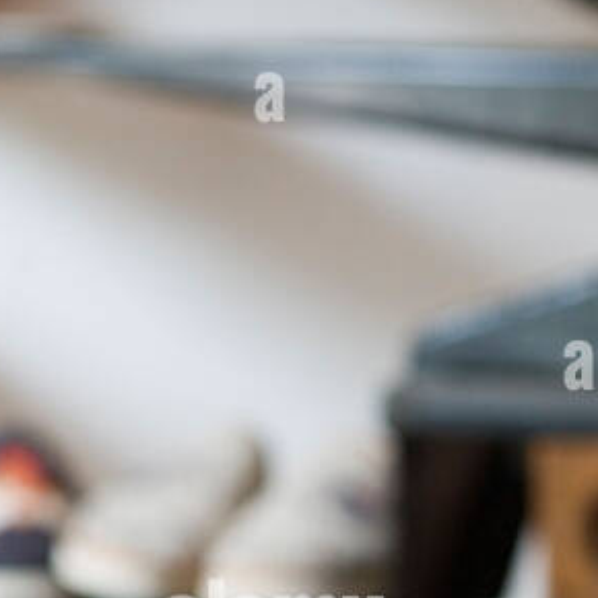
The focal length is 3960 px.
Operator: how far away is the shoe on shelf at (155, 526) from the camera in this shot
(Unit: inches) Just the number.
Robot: 66.1
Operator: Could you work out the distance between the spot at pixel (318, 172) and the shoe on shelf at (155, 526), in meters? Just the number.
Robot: 0.527
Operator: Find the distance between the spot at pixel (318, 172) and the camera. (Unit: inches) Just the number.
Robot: 84.8
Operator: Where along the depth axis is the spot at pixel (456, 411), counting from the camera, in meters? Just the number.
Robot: 1.522
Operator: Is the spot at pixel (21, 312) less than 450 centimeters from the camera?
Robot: yes
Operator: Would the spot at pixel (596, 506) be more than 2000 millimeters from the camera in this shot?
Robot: no
